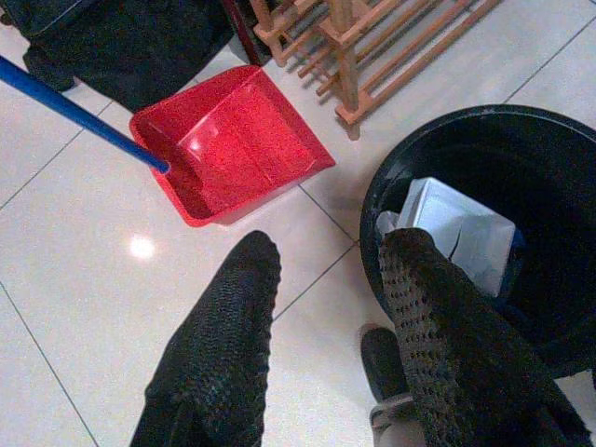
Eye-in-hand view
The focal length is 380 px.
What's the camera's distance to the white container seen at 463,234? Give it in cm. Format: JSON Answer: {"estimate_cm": 52.2}
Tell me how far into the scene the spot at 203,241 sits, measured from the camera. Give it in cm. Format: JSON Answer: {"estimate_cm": 68.9}
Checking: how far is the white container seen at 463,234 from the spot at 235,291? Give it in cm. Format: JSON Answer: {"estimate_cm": 50.8}
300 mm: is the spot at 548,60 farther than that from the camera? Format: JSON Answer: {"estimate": true}
